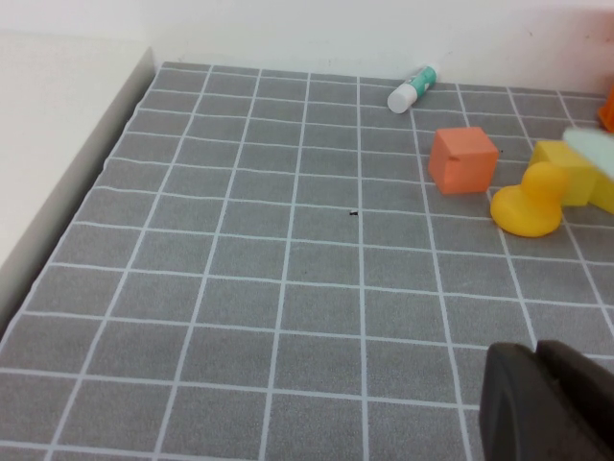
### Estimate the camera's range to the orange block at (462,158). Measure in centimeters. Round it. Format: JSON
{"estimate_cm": 42}

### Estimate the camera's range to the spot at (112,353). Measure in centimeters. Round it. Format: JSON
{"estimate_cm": 32}

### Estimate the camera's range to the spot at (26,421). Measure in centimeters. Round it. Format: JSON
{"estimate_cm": 29}

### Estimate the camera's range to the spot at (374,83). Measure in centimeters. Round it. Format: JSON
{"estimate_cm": 59}

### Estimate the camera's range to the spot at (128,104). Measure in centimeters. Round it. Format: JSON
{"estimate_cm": 54}

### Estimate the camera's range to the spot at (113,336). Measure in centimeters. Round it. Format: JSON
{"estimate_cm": 33}

